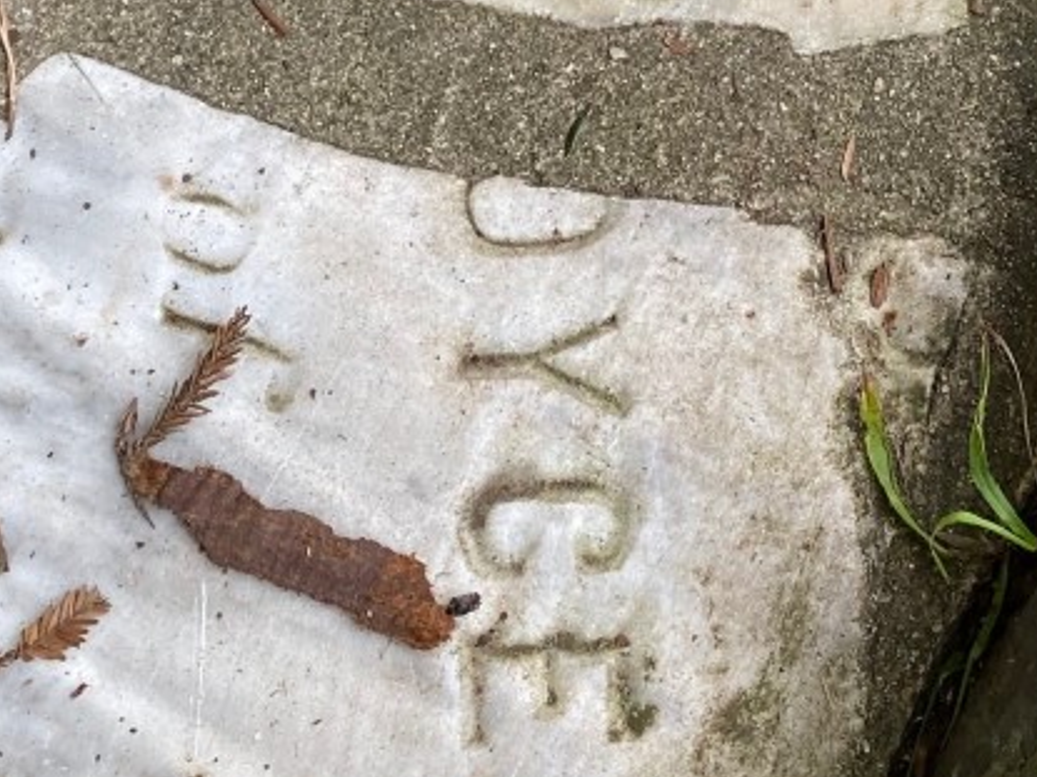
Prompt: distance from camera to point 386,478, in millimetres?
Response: 600

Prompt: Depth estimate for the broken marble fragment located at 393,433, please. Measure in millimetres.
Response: 603

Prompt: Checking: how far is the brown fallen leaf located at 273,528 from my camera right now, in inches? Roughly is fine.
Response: 23

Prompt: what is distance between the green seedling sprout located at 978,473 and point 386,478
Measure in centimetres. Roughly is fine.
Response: 11

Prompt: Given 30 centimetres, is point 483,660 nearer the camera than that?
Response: No.

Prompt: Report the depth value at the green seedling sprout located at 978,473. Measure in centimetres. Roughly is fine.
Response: 57

